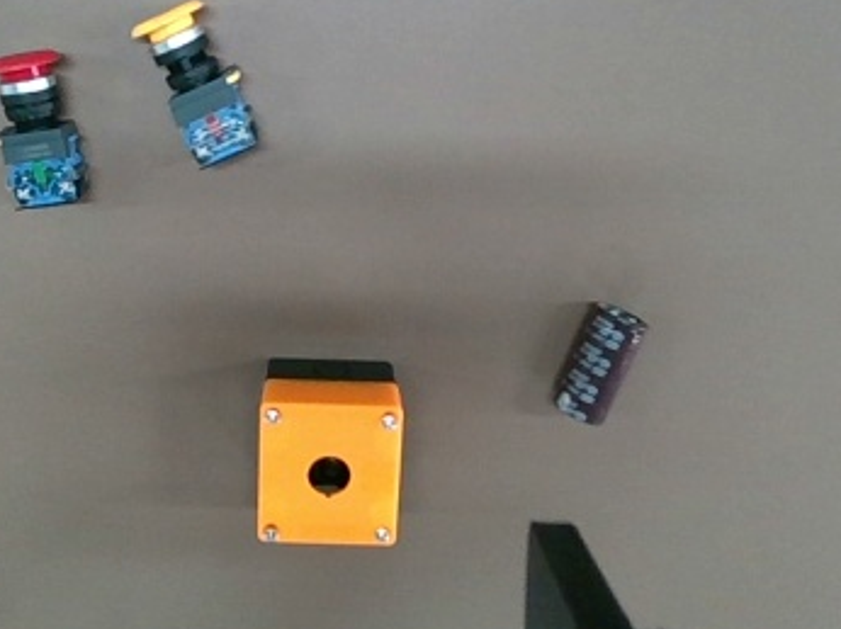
Seen from the wrist camera, the orange box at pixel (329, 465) is offset from the fingertips by 18 millimetres to the right.
The orange box lies ahead of the gripper tips, along the gripper axis, by 319 millimetres.
